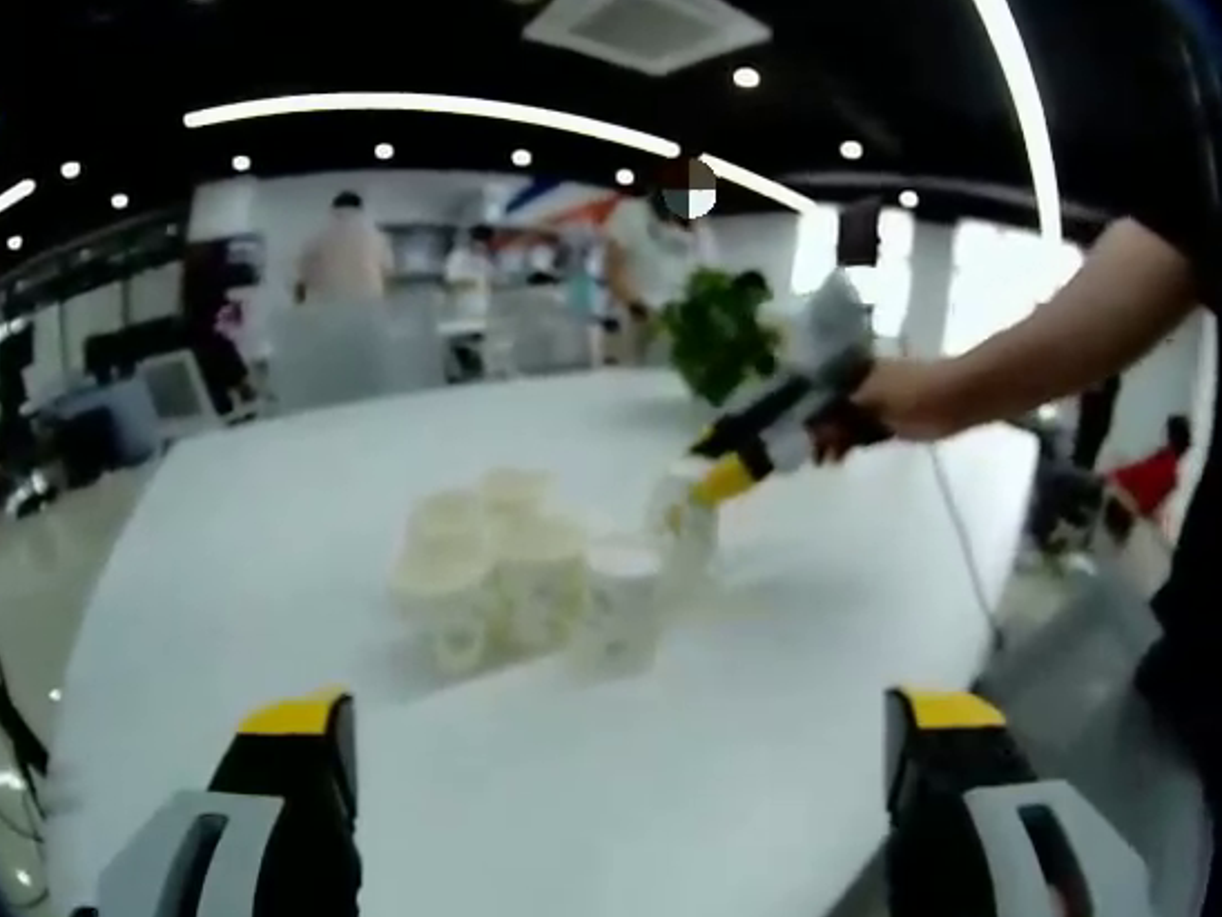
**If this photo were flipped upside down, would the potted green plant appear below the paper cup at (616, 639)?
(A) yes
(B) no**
A

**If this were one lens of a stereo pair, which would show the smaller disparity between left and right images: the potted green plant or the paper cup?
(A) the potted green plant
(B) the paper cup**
A

